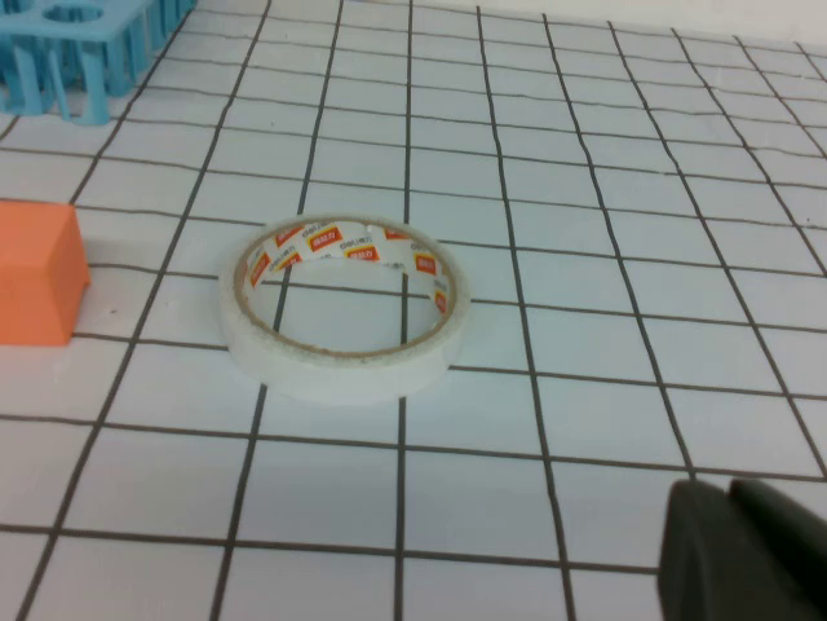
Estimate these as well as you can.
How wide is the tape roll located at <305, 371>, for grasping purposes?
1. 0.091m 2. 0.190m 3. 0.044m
1
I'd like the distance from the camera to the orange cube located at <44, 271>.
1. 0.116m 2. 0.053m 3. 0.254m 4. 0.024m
3
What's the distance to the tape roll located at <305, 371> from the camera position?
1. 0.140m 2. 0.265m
2
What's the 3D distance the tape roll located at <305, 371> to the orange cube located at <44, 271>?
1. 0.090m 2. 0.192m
1
